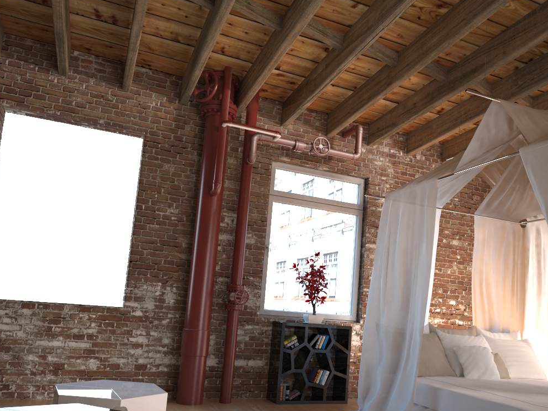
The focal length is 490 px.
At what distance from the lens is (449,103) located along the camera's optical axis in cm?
553

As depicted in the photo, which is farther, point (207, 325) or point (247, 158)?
point (247, 158)

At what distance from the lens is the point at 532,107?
5234mm

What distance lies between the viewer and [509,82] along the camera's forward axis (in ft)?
15.9

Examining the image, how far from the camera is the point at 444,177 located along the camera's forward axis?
149 inches

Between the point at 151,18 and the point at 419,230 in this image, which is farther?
the point at 151,18

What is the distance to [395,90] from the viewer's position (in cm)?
534

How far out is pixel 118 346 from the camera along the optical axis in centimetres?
473

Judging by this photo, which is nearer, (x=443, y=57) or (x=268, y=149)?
(x=443, y=57)

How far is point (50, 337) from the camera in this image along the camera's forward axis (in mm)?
4542

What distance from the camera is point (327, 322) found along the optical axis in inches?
218

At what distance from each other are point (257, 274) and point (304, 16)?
2698 mm

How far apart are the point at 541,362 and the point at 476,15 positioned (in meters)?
3.38

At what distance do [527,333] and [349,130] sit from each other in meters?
3.02

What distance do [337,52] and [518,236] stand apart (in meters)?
2.75

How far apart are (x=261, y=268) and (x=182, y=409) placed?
170cm

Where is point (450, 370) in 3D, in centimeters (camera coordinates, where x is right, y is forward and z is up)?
(155, 409, -144)

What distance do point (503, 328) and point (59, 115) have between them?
195 inches

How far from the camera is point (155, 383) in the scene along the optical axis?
4785 millimetres

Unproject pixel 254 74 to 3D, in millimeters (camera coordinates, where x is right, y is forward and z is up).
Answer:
(-194, 4921, 1286)

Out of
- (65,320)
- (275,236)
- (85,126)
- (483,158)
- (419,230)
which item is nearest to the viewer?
(419,230)

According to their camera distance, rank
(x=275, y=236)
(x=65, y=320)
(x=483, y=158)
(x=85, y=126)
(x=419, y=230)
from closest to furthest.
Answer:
(x=419, y=230) < (x=483, y=158) < (x=65, y=320) < (x=85, y=126) < (x=275, y=236)

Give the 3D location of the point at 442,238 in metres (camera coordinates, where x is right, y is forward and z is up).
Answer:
(2.23, 6.33, -0.44)
